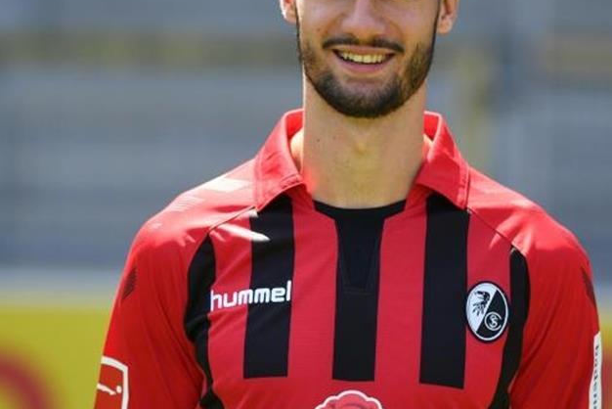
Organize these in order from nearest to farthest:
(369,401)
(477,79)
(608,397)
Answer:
(369,401) < (608,397) < (477,79)

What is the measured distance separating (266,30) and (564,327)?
41.9 ft

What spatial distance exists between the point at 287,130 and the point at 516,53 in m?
10.6

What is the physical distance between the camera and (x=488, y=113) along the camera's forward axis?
1572cm

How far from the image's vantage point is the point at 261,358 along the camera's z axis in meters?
5.05

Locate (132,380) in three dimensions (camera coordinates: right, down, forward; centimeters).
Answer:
(-30, 30, 533)

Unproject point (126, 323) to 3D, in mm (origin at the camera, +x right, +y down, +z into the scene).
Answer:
(-305, 202, 5318)

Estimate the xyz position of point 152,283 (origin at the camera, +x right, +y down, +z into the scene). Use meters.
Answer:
(-0.26, 0.13, 5.24)

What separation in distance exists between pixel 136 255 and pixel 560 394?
0.76 metres

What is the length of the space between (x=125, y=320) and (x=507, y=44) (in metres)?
11.0

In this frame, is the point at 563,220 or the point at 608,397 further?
the point at 563,220

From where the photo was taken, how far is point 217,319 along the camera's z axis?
202 inches

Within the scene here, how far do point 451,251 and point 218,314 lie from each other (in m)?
0.41

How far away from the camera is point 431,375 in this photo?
502 centimetres

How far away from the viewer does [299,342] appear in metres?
5.06

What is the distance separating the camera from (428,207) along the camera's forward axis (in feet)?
17.3

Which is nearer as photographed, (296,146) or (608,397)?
(296,146)

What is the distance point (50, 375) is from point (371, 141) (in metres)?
6.78

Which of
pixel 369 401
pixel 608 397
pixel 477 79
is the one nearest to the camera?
pixel 369 401

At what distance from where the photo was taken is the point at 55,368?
39.0 feet

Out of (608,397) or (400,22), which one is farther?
(608,397)

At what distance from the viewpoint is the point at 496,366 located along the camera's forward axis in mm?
5091

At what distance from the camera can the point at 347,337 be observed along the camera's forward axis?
5.07 meters
